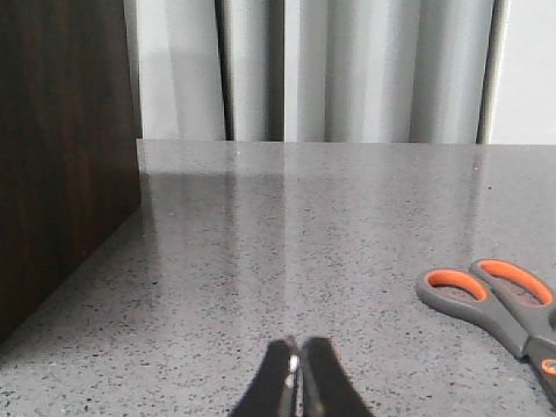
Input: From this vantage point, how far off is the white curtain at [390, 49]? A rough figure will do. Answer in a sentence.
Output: Seen from the camera, the white curtain at [390, 49] lies at a depth of 71cm.
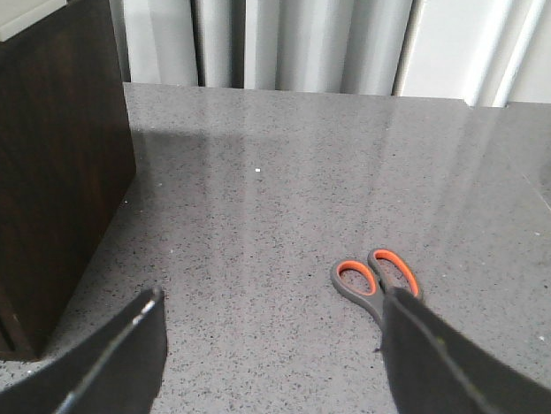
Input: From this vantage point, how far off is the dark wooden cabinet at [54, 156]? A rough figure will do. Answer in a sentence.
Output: Seen from the camera, the dark wooden cabinet at [54, 156] lies at a depth of 32cm.
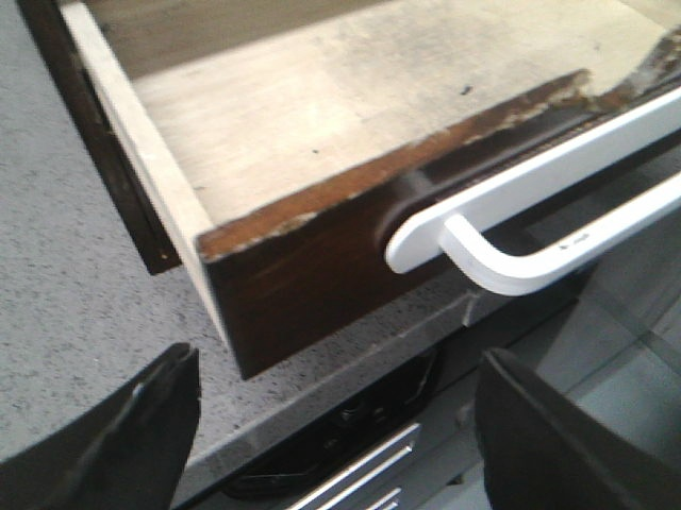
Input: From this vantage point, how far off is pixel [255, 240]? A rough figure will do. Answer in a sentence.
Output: Seen from the camera, pixel [255, 240] lies at a depth of 13cm.
